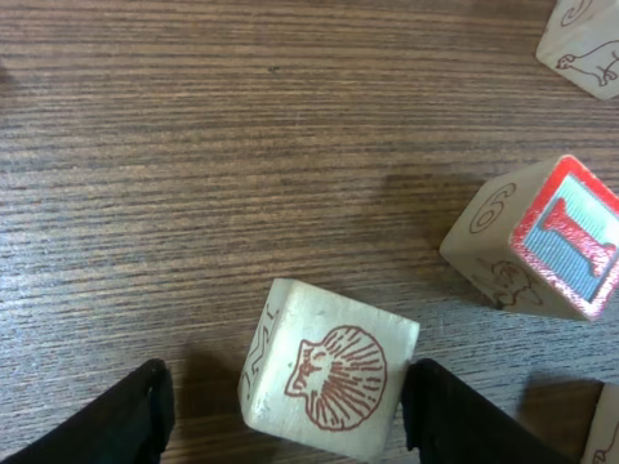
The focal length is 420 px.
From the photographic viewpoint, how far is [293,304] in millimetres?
85

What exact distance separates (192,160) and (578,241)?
0.098m

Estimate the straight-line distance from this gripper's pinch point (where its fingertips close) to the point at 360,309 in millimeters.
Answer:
24

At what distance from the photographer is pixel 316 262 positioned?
117mm

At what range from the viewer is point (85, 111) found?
0.107 m

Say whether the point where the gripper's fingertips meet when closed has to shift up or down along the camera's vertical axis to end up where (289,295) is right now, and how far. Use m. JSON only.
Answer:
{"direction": "up", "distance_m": 0.021}

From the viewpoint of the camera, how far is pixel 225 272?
111mm

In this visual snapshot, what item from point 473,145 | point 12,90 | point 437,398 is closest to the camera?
point 437,398

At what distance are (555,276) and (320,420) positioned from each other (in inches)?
2.46

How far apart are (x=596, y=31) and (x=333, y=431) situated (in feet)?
0.419

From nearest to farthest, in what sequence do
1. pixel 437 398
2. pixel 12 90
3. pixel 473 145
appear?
pixel 437 398, pixel 12 90, pixel 473 145

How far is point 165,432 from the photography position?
0.296 feet

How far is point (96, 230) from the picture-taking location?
0.105 meters

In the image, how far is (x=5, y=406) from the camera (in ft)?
0.316

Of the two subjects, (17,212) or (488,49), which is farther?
(488,49)

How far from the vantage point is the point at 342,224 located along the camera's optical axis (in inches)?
4.72

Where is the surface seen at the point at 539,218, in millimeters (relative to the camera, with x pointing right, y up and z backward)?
(53, 3, -98)

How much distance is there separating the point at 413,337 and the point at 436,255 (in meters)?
0.042

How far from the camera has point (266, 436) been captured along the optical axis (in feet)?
0.357

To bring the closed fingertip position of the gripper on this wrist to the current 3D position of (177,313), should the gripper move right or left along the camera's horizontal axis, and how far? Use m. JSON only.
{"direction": "left", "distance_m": 0.030}

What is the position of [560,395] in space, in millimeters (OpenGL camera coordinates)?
(77, -50, -130)

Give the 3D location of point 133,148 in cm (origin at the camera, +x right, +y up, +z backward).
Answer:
(-4.7, 2.2, -10.9)

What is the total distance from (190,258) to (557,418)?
0.393ft

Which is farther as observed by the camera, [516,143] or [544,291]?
[516,143]

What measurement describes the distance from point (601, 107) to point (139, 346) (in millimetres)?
165

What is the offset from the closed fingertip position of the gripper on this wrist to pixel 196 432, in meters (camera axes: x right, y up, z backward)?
(-0.025, -0.017, -0.010)

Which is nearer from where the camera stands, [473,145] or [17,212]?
[17,212]
